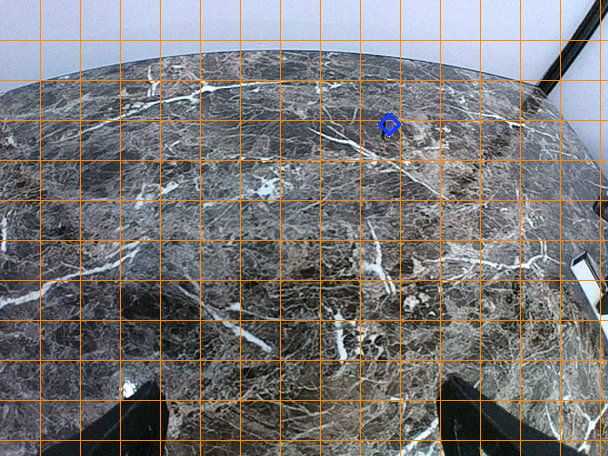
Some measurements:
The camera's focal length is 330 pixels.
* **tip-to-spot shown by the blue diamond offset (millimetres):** 104 right, 53 up, 315 forward
